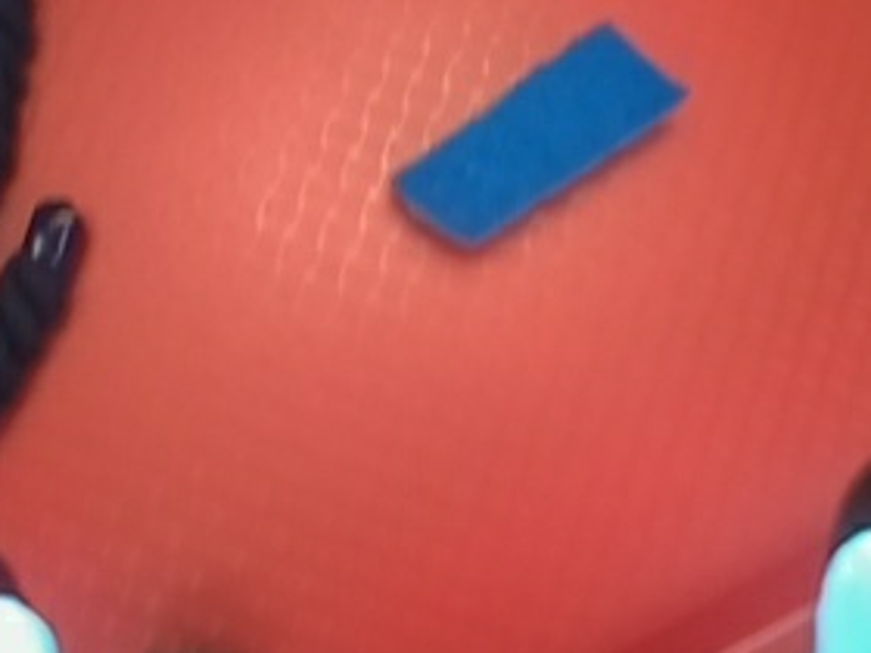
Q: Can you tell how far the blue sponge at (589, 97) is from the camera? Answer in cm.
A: roughly 25.9 centimetres
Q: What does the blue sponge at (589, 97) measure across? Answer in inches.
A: roughly 1.1 inches
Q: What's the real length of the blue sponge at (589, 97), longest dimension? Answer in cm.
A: roughly 7.1 centimetres
